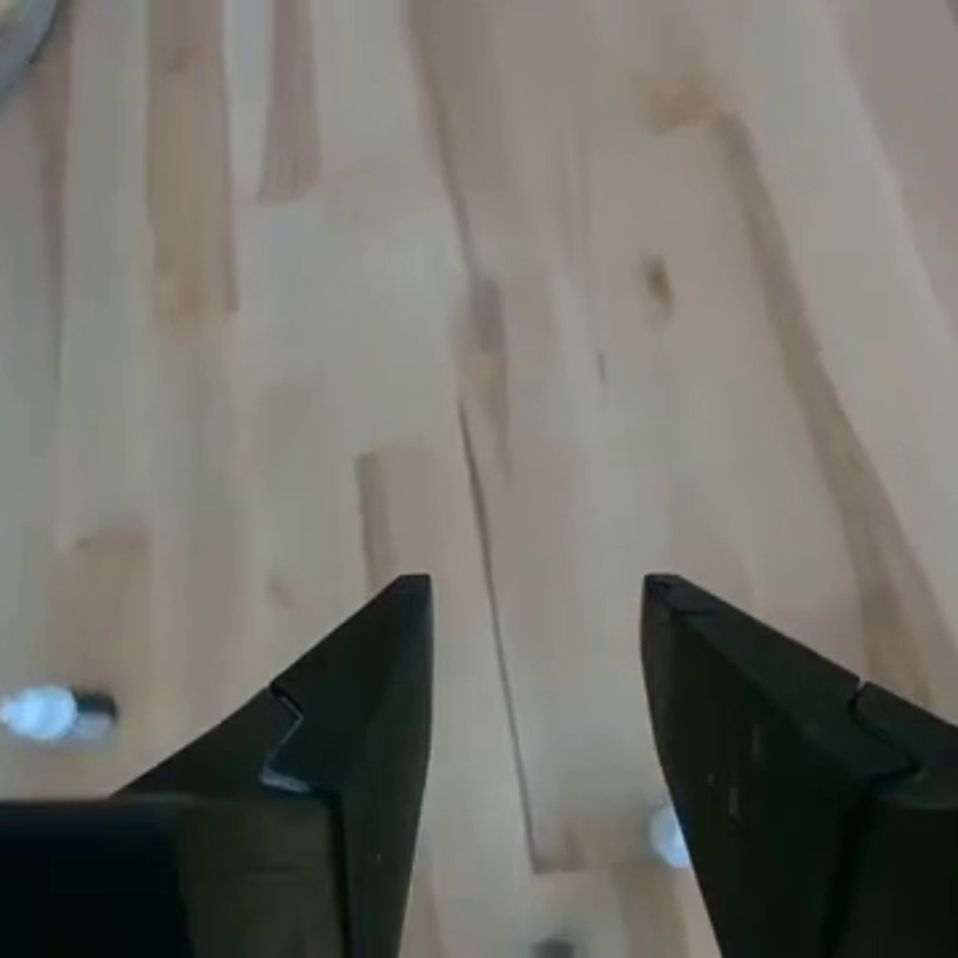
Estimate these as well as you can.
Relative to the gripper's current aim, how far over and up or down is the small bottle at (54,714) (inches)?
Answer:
6.0 to the left, 4.8 down
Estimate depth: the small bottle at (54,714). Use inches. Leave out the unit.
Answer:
11.5
